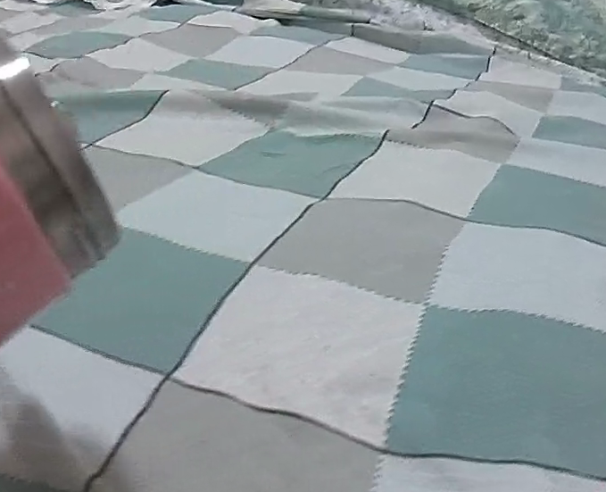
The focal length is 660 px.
Depth check: which is nearer the camera, the surface at (227, 274) or the surface at (15, 471)?
surface at (15, 471)

From the camera, how far is the surface at (284, 482) (centimeters)? Just the number.
23.1

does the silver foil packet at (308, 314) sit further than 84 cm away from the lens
not in frame

